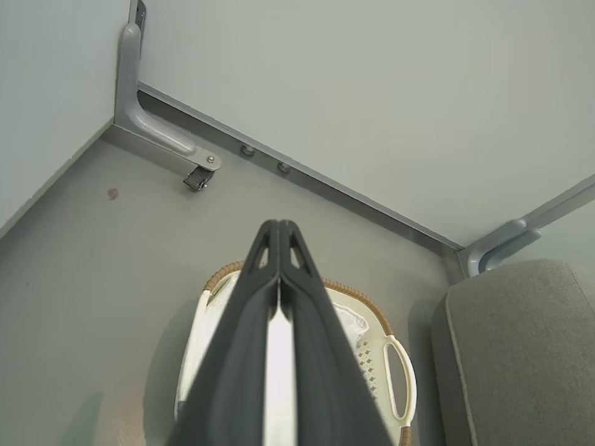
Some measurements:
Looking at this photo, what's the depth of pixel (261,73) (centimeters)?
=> 56.5 cm
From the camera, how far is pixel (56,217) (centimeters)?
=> 45.4 cm
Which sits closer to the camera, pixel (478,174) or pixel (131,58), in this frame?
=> Pixel (131,58)
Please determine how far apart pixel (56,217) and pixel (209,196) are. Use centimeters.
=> 27.4 cm
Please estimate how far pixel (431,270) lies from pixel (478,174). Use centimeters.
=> 30.2 cm
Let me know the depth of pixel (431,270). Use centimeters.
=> 87.7 cm
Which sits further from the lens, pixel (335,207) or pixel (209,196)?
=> Pixel (335,207)
